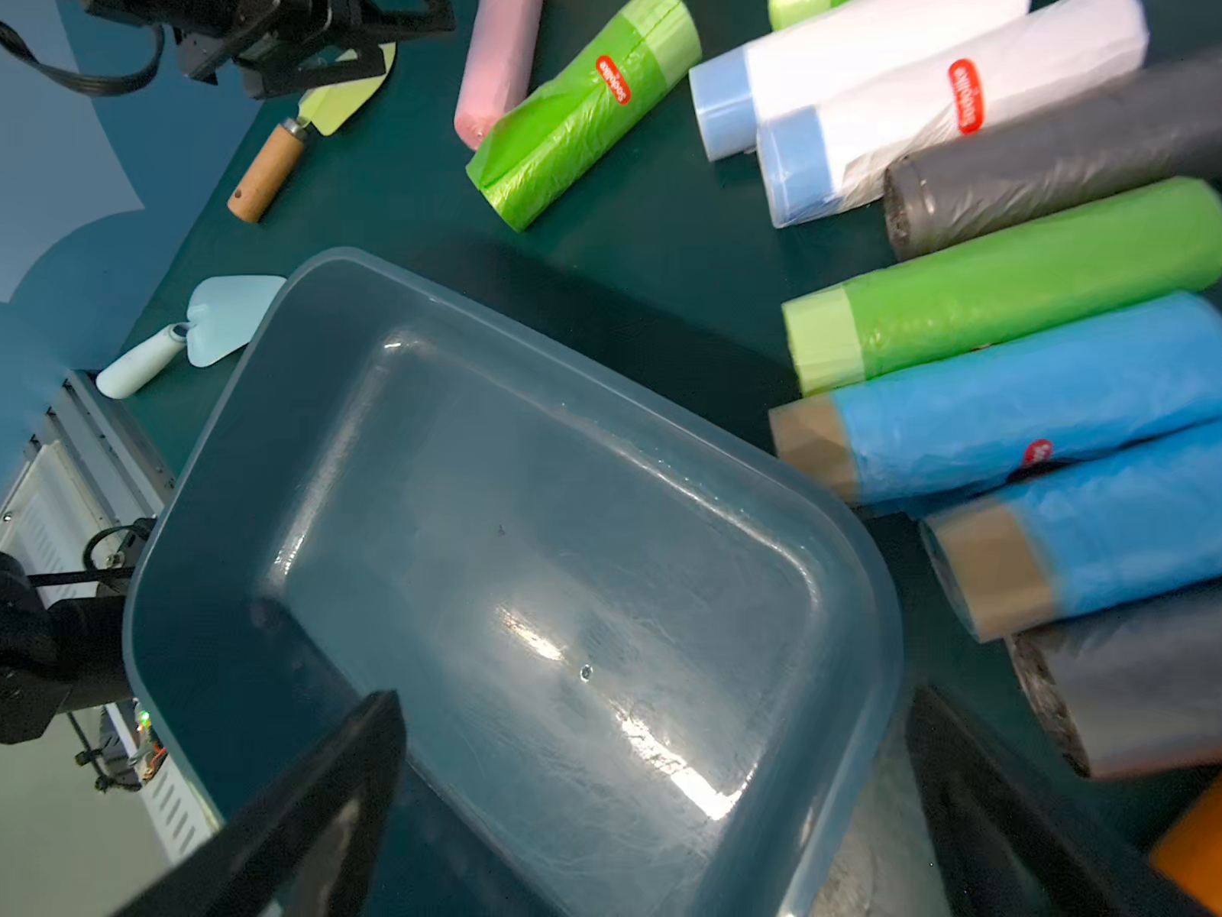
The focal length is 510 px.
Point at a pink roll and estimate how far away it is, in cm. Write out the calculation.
Pixel: (504, 36)
Opposite edges: (466, 66), (528, 79)
Span in the image = sqrt((528 - 466)^2 + (79 - 66)^2) = 63 px
Actual span ≈ 3.9 cm
Distance from the camera = focal length * actual span / span in the image = 510 * 3.9 / 63 = 31.6 cm
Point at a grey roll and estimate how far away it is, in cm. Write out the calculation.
Pixel: (1207, 116)
Opposite edges: (1116, 85), (1150, 183)
Span in the image = sqrt((1150 - 1116)^2 + (183 - 85)^2) = 104 px
Actual span ≈ 3.8 cm
Distance from the camera = focal length * actual span / span in the image = 510 * 3.8 / 104 = 18.6 cm
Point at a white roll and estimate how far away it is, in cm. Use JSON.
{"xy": [829, 147], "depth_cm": 23.2}
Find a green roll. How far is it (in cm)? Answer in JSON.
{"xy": [554, 135], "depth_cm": 29.9}
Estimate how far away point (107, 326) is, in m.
0.503
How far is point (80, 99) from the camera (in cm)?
41.6
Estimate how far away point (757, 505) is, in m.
0.237
